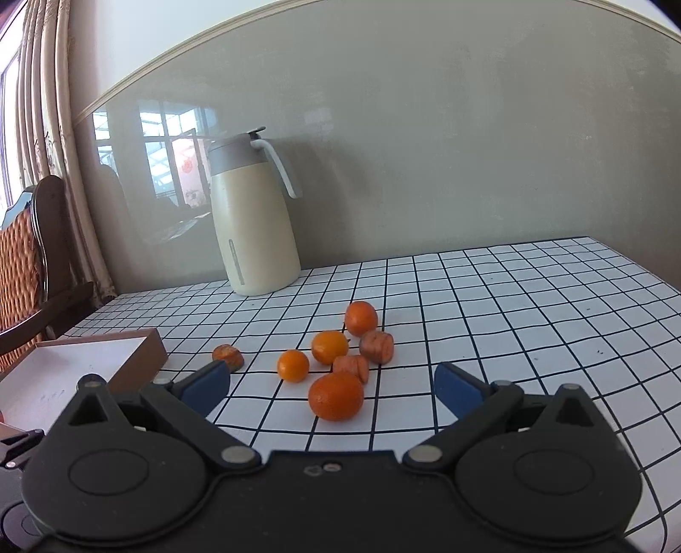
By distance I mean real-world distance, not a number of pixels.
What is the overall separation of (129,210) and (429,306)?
751 mm

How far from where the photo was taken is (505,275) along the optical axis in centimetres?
41.3

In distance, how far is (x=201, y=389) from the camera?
0.338ft

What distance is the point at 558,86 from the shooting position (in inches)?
16.05

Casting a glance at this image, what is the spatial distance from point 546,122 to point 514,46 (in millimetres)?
165

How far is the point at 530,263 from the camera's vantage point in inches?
16.95

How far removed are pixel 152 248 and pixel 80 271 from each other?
28.1cm

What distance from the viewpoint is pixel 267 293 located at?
53.4cm

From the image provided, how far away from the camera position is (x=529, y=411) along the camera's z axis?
0.074 m

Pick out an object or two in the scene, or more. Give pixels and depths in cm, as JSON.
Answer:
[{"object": "biggest orange", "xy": [337, 397], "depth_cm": 22.4}]

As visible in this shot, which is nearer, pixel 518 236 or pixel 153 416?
pixel 153 416

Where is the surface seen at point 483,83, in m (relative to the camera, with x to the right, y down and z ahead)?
(0.277, -0.380, 0.449)

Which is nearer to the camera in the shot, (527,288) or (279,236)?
(527,288)

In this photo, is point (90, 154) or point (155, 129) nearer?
point (155, 129)

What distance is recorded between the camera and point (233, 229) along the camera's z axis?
49.4cm

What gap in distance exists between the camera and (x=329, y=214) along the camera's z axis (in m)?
0.600

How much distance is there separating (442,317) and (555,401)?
0.953 ft

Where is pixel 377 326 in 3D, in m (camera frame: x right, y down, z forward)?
(0.048, 0.041, 0.344)
